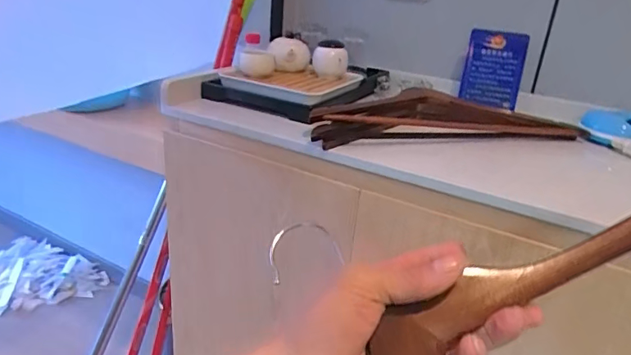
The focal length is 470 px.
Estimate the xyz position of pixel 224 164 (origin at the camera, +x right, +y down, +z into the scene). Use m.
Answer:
(-0.144, -0.021, 0.739)

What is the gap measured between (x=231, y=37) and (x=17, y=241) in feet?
4.828

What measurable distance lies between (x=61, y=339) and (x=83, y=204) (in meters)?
0.446

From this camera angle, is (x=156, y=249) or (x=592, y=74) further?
(x=156, y=249)

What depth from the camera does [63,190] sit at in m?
1.604

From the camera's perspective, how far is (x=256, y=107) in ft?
2.503

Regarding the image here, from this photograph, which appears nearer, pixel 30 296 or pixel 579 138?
pixel 579 138

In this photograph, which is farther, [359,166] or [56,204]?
[56,204]

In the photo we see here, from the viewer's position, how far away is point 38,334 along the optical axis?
1492 mm

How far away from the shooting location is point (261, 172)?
712mm

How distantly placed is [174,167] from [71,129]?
0.403 m

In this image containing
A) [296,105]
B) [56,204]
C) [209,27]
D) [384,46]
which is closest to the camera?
[296,105]

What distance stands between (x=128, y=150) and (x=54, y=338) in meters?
0.868

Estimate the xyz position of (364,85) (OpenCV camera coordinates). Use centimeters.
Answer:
(9.1, -17.2, 87.2)

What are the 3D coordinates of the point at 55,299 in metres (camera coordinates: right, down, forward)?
(-0.843, 0.397, 1.504)

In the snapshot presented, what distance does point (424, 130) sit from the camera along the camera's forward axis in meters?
0.695

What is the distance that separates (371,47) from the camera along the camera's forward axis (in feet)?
3.683

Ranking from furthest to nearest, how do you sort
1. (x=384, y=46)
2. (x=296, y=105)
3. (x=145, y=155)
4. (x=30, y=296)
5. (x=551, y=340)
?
(x=30, y=296) → (x=384, y=46) → (x=145, y=155) → (x=296, y=105) → (x=551, y=340)

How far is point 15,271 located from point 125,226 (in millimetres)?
369

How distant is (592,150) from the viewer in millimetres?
758

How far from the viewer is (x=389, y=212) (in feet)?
2.039

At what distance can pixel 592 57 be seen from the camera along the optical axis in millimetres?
833

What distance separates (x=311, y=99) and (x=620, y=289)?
0.476 metres
